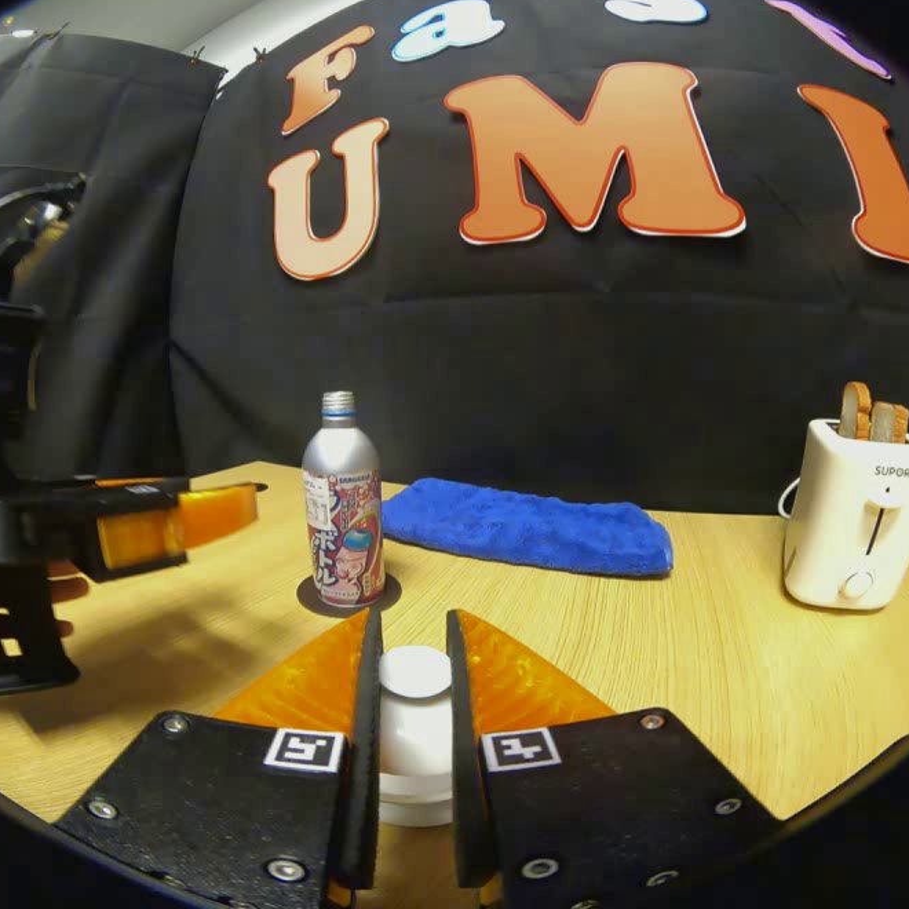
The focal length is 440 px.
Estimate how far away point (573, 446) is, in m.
0.511
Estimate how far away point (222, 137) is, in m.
0.785
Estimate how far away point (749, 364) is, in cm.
36.3
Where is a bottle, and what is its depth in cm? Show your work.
Pixel: (340, 463)
Edges: (306, 502), (380, 497)
Span in the image = √((380 - 306)² + (502 - 497)²) = 74 px
Physical span ≈ 5.4 cm
Depth = focal length · physical span / span in the image = 440 · 5.4 / 74 = 32.1 cm
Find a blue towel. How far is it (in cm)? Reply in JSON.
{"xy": [475, 521], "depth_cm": 48.2}
